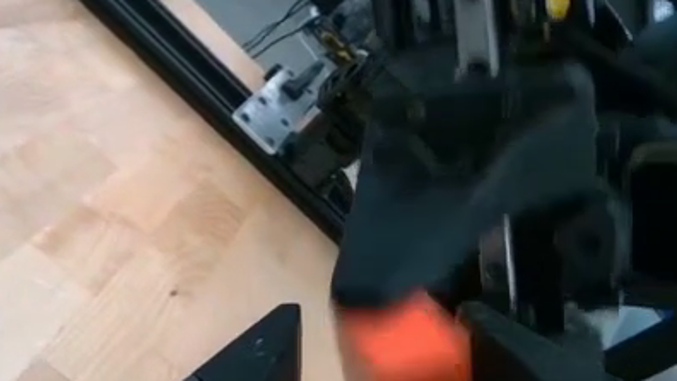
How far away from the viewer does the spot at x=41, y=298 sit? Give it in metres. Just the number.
0.280

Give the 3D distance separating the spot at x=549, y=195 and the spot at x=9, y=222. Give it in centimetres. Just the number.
28.0

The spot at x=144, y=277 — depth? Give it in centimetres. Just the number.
33.9

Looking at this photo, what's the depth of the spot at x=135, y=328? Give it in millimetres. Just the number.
309

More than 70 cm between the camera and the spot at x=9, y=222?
No.

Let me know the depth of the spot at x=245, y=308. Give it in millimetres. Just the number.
387

